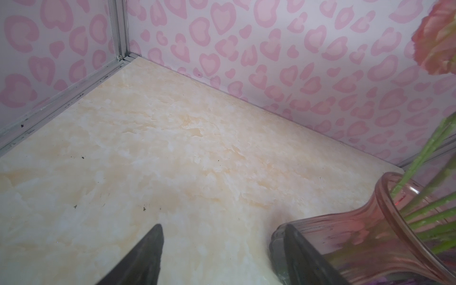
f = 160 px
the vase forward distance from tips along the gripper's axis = 2 inches
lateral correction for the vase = right
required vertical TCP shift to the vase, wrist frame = down by 3 inches
